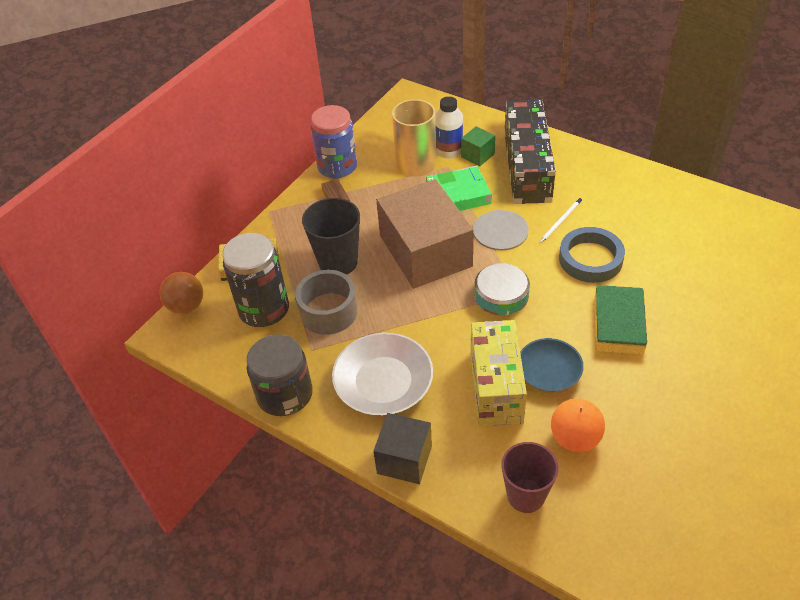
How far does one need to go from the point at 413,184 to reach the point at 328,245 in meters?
0.28

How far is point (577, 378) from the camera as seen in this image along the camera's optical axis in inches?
46.14

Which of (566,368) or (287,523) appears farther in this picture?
(287,523)

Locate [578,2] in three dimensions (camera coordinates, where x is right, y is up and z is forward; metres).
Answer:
(0.772, 1.287, 3.580)

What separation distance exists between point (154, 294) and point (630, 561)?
3.487ft

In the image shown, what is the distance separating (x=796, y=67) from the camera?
3.19m

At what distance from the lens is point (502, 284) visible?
127.3 centimetres

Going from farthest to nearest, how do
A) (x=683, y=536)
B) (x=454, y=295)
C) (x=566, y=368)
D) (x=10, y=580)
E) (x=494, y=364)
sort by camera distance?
(x=10, y=580) > (x=454, y=295) > (x=566, y=368) > (x=494, y=364) > (x=683, y=536)

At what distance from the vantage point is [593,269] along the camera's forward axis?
1299 millimetres

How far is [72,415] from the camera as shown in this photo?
2.31 metres

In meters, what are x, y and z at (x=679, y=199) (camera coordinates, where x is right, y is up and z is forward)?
(0.482, 0.173, 1.426)

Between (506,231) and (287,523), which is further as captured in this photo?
(287,523)

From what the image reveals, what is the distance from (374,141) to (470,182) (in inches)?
9.26

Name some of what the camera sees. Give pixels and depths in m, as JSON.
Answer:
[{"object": "ball", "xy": [181, 292], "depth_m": 1.269}, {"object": "box", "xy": [529, 152], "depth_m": 1.417}]

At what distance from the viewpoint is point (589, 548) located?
102.9cm

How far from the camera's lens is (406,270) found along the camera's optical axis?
1322 mm

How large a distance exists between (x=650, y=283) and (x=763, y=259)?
192 mm

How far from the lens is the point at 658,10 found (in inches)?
137.98
